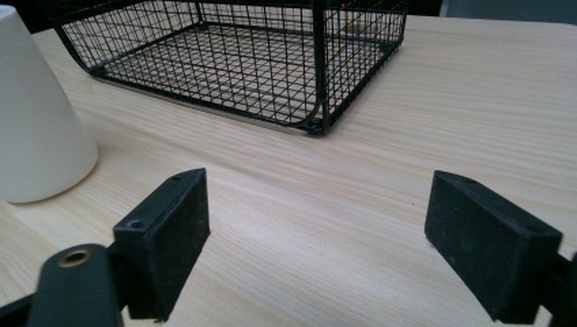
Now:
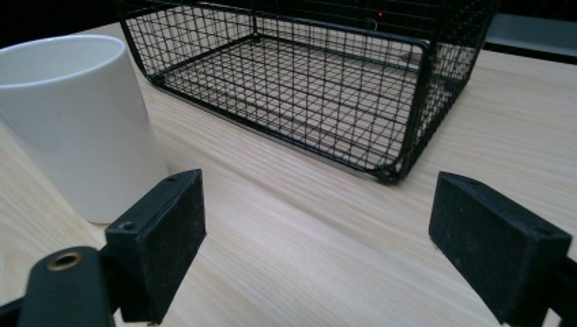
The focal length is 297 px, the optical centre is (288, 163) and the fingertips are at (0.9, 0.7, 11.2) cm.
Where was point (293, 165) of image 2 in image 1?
[225, 131]
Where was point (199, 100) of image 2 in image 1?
[137, 84]
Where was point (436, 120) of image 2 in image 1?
[366, 77]
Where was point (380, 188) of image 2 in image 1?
[308, 140]
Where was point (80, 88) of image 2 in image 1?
out of view
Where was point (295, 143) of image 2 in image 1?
[227, 110]
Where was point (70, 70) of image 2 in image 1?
out of view
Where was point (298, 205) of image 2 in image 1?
[226, 163]
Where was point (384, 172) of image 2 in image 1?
[311, 125]
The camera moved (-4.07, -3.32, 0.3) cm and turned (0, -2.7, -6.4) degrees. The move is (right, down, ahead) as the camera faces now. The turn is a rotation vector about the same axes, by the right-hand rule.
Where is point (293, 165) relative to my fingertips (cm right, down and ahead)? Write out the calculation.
Same point in image 1: (225, 131)
Lens distortion: small
With the camera's turn undone = (225, 131) rotated by (0, 2.7, 6.4) degrees = (243, 125)
Parallax in x = 243 - 293 = -50 px
Pixels from centre = 243 - 288 = -45 px
Depth = (focal length × move right - pixels from centre × move ahead) / parallax = (297 × (-4.07) - (-45) × 0.3) / (-50) = (-1208.79 - (-13.5)) / (-50) = -1195.29 / (-50) = 23.9 cm
Right of the camera = (x - centre x) × depth / focal length = (293 - 288) × 23.9 / 297 = 0.4 cm
Down from the camera = (y - centre y) × depth / focal length = (165 - 163) × 23.9 / 297 = 0.2 cm
Offset = (right, down, depth) - fingertips = (0.4, 0.2, 23.9) - (0.9, 0.7, 11.2) = (-0.5, -0.5, 12.7) cm
Would closing now pinch that exact spot? no
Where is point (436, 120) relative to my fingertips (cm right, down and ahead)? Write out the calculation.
Same point in image 1: (366, 77)
Lens distortion: small
With the camera's turn undone = (366, 77) rotated by (0, 2.7, 6.4) degrees = (390, 86)
Parallax in x = 390 - 436 = -46 px
Pixels from centre = 390 - 288 = 102 px
Depth = (focal length × move right - pixels from centre × move ahead) / parallax = (297 × (-4.07) - 102 × 0.3) / (-46) = (-1208.79 - 30.6) / (-46) = -1239.39 / (-46) = 26.9 cm
Right of the camera = (x - centre x) × depth / focal length = (436 - 288) × 26.9 / 297 = 13.4 cm
Down from the camera = (y - centre y) × depth / focal length = (120 - 163) × 26.9 / 297 = -3.9 cm
Offset = (right, down, depth) - fingertips = (13.4, -3.9, 26.9) - (0.9, 0.7, 11.2) = (12.5, -4.6, 15.7) cm
Would closing now pinch that exact spot? no
